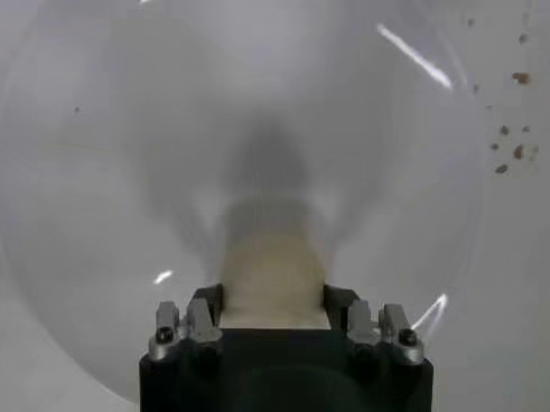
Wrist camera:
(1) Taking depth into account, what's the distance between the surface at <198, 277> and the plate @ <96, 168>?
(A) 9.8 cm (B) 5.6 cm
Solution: A
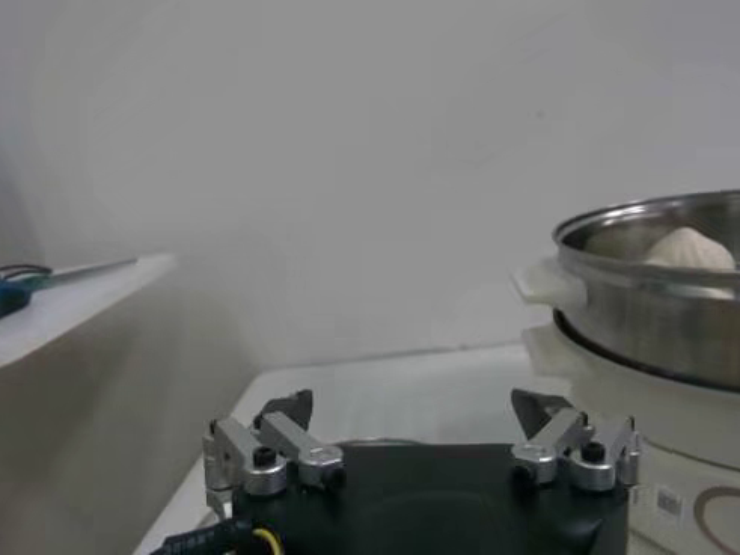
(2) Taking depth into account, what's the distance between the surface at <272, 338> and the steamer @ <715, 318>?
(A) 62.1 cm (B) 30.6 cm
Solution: A
